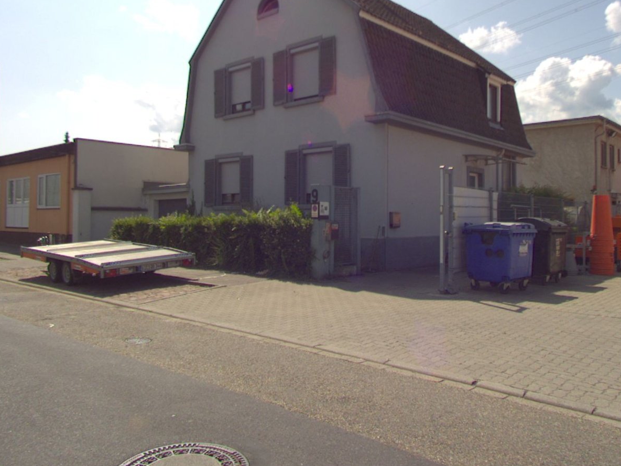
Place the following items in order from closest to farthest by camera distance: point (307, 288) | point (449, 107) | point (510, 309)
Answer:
point (510, 309) → point (307, 288) → point (449, 107)

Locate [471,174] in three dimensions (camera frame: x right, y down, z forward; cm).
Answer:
(550, -193, 1749)

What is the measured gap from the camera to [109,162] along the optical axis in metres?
20.7

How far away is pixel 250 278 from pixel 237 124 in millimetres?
7292

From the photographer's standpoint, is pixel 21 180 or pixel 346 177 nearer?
pixel 346 177

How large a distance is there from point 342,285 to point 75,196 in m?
12.6

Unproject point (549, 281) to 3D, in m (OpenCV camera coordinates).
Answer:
(5.16, 1.01, 11.22)

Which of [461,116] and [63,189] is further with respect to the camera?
[63,189]

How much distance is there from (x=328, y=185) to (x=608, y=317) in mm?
8228

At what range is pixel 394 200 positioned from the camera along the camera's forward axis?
46.1ft

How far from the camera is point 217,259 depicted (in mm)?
13459

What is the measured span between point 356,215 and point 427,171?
3.78 meters

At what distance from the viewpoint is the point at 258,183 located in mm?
17098

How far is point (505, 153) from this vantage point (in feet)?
63.0

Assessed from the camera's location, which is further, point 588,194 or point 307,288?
point 588,194

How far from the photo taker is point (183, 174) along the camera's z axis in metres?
23.2

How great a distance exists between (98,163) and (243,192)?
22.2 feet

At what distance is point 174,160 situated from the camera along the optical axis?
64.6ft

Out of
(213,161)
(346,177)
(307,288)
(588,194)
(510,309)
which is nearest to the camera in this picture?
(510,309)

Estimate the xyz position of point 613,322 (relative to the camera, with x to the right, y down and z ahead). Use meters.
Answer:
(5.12, 1.46, 8.77)

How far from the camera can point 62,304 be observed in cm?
1142

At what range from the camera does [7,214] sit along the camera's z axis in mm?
24662

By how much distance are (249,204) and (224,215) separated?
1.65 meters
